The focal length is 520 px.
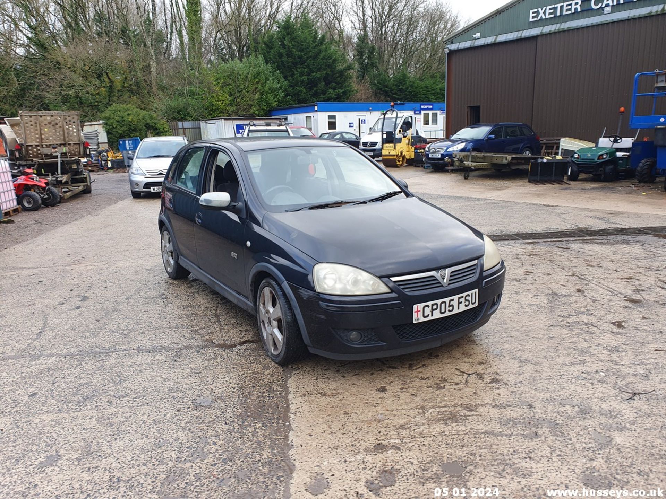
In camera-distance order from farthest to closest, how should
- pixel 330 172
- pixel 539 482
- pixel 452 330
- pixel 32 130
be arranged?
pixel 32 130 → pixel 330 172 → pixel 452 330 → pixel 539 482

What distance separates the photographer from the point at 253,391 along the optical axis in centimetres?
358

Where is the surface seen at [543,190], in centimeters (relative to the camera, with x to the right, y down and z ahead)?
(579, -162, 1429)

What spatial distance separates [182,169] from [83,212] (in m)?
8.39

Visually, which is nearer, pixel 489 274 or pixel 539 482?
pixel 539 482

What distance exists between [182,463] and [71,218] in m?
10.9

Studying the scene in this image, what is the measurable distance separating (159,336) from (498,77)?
20979 mm

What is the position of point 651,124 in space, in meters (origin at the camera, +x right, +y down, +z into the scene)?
(7.52, -2.96, 12.25)

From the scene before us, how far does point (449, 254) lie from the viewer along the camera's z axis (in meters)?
3.64

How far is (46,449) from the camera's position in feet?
9.87

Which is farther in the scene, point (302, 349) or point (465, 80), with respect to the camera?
point (465, 80)

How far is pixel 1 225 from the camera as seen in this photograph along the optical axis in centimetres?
1127

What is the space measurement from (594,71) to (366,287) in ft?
62.3

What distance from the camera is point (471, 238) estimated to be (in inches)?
155

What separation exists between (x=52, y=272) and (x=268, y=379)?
15.5 ft

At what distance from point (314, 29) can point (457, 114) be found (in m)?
21.9

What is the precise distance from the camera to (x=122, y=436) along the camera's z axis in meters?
3.12

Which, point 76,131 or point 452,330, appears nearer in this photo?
point 452,330

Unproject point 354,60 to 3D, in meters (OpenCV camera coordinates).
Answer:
(2.05, -18.24, 49.97)

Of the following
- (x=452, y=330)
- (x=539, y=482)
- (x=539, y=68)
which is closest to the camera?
(x=539, y=482)

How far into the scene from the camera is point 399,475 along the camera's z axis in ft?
8.74

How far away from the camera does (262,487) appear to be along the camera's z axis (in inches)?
103

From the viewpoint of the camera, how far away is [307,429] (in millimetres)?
3113
